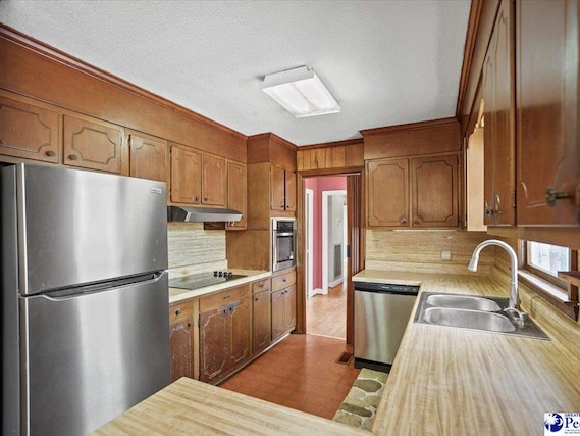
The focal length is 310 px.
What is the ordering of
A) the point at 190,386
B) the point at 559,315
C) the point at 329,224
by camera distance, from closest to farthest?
the point at 190,386 → the point at 559,315 → the point at 329,224

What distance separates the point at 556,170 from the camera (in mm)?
610

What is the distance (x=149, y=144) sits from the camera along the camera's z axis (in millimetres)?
2444

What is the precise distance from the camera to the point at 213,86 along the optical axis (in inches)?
88.1

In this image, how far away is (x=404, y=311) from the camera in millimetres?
2919

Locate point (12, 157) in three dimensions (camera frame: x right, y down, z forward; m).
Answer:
(-1.47, -0.32, 1.63)

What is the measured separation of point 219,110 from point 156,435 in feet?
8.17

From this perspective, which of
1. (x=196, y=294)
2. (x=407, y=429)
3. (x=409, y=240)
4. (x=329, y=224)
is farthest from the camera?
(x=329, y=224)

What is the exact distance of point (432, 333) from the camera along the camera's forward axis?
60.9 inches

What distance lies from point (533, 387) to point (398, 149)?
103 inches

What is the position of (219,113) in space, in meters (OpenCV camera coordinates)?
(-0.64, -0.95, 2.83)

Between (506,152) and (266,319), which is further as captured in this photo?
(266,319)

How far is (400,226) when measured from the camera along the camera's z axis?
3.25 meters

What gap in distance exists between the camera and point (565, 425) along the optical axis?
0.83 meters

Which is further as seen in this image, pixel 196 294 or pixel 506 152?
pixel 196 294

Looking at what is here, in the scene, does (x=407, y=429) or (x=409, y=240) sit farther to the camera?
(x=409, y=240)

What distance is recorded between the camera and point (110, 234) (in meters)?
1.75

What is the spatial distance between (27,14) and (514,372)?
8.52 ft

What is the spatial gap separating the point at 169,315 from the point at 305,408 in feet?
4.23

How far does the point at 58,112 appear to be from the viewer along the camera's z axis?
6.04 ft

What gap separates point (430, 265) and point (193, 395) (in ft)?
9.87

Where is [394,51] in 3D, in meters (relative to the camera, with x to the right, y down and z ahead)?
(0.60, -0.95, 1.79)

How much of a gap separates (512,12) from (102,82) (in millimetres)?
2254
